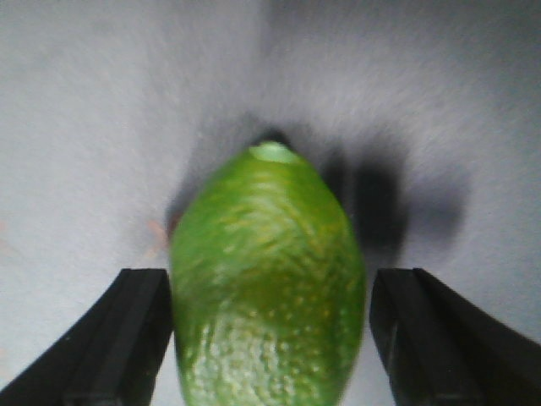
Tell me if the point at (13, 31) is nearer to the camera than 30cm. Write 1 for yes and 0 for no.

1

how much further back is the point at (509, 259) compared to the point at (264, 381)
Answer in cm. A rough figure will do.

4cm.

the point at (46, 22) further than 5cm from cam
Write 1 for yes and 0 for no.

1

what is distance between the point at (509, 259) and the point at (492, 12)
Answer in cm. A rough figure will do.

8cm.

How far is it from the point at (327, 227) over to the point at (469, 130) (cm)? A rough figure will do.

6cm.

depth of the point at (492, 12)
Answer in cm. A rough figure will do.

12cm.

